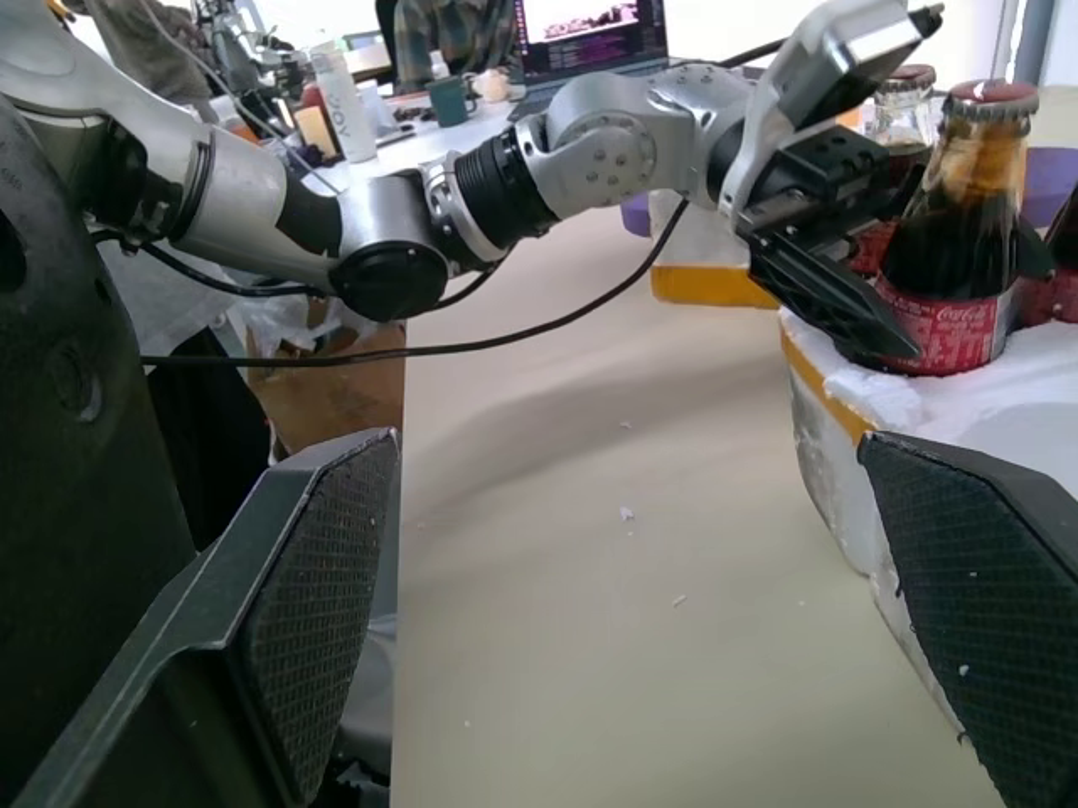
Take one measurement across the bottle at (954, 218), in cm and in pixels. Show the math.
Physical size ≈ 10.4 cm
Endpoints: (939, 373), (968, 84)
Size in the image = sqrt((968 - 939)^2 + (373 - 84)^2) = 290 px
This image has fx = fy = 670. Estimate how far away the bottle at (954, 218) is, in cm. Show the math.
Distance from the camera = focal length * physical size / size in the image = 670 * 10.4 / 290 = 24.0 cm
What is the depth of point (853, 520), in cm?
29.1
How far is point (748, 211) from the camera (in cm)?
27.9
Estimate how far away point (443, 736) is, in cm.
30.4
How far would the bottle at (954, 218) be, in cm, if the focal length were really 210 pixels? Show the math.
Distance from the camera = focal length * physical size / size in the image = 210 * 10.4 / 290 = 7.5 cm
